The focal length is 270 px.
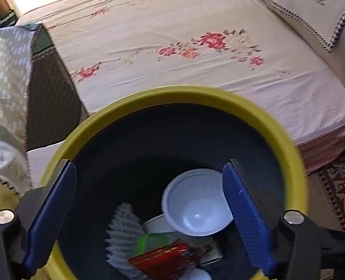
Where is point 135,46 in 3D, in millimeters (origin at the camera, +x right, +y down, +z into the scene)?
(-176, -451, 1220)

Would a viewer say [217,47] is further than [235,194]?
Yes

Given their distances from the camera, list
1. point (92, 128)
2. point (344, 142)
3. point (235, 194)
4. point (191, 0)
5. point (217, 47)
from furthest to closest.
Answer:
point (191, 0), point (217, 47), point (344, 142), point (92, 128), point (235, 194)

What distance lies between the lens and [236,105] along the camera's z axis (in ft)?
0.821

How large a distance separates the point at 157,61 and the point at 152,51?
9.9 centimetres

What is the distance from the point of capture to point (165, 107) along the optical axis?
286 mm

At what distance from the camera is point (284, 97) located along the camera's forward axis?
84.3 centimetres

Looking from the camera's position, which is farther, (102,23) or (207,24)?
(102,23)

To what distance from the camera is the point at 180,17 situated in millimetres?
1318

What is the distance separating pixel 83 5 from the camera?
5.777 feet

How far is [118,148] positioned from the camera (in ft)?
0.980

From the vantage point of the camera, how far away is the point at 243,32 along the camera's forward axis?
3.687 ft

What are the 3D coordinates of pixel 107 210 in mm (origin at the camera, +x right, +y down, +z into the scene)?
(-80, 91, 323)

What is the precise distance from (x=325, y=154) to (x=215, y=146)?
0.720 m

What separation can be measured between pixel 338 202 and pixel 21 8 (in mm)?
3094

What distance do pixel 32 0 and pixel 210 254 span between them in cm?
289.7

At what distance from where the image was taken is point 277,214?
91mm
